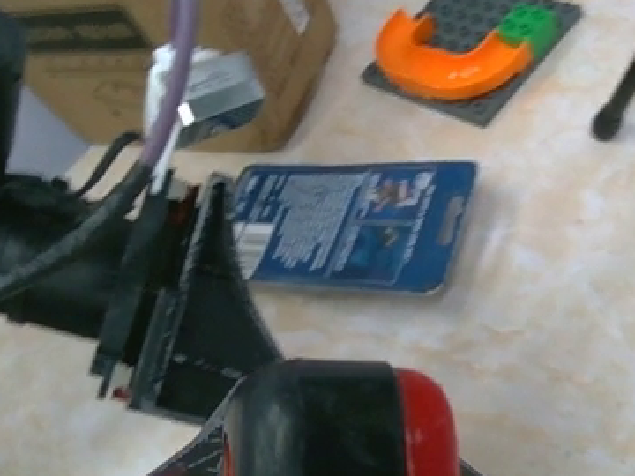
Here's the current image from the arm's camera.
Question: Out of the spot at (575, 445) and the spot at (519, 238), which is closer in?
Answer: The spot at (575, 445).

Question: Out of the spot at (240, 323) and the spot at (265, 251), which is closer in?
Answer: The spot at (240, 323).

Question: Length of the straight line joining the spot at (112, 85) and the spot at (240, 323)?
Answer: 15.3 inches.

Question: Checking: how far is the spot at (265, 251) from the spot at (334, 122)?
Answer: 5.8 inches.

Question: How far into the scene is the spot at (29, 383), counting from the camera?
Answer: 23.5 inches.

Question: What's the 3D distance the spot at (29, 383) to the spot at (519, 238)?
Answer: 15.2 inches.

Question: Estimate the distance from the camera to the spot at (334, 122).
Answer: 24.9 inches.

